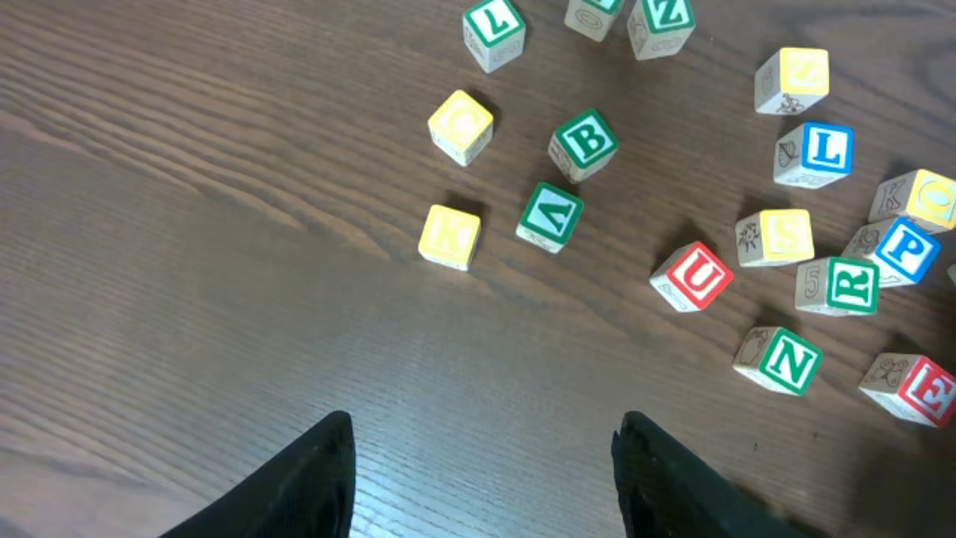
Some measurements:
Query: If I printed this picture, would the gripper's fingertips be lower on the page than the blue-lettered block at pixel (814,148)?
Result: Yes.
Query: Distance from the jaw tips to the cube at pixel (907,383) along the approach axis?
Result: Moving straight along its axis, the tool tip reaches the level of the cube at pixel (907,383) after 0.146 m.
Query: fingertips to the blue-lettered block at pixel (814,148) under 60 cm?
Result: Yes.
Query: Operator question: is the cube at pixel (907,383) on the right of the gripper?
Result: Yes.
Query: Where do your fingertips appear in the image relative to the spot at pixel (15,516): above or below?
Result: The fingertips appear above the spot at pixel (15,516) in the image.
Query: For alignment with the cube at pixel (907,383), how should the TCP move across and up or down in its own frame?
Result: Aligning the claw with the cube at pixel (907,383) in the gripper's own frame takes 0.242 m to the right and 0.106 m down.
